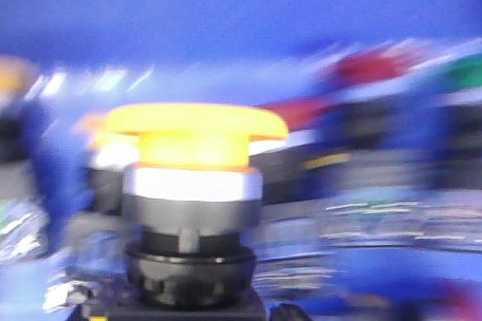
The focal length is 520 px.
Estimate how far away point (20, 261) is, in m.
0.212
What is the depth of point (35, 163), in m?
0.233
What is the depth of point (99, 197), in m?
0.203
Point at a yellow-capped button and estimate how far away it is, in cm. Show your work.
Pixel: (181, 135)
Edge pixels: (138, 136), (285, 136)
Span in the image = 285 − 138 = 147 px
Physical span ≈ 3.0 cm
Distance = focal length × physical span ÷ span in the image = 520 × 3.0 ÷ 147 = 10.6 cm
